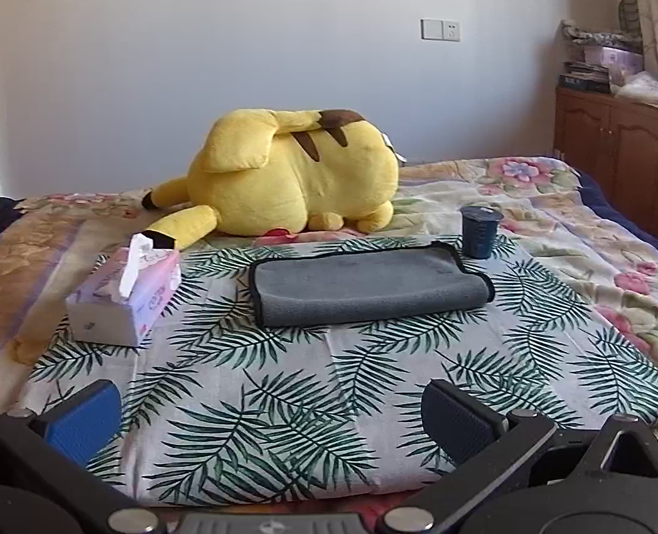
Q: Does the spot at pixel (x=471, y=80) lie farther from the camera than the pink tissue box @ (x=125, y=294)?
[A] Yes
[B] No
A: A
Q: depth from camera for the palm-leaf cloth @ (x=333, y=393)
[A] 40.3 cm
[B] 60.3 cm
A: A
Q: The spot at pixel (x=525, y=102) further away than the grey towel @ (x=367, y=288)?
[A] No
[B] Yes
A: B
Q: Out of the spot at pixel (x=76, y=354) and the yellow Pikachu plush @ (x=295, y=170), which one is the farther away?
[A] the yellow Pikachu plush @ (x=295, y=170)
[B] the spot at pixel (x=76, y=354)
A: A
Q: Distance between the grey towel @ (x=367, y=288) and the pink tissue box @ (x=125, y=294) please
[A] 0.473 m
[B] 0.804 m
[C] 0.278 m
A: C
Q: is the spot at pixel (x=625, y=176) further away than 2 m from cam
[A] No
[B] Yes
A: A
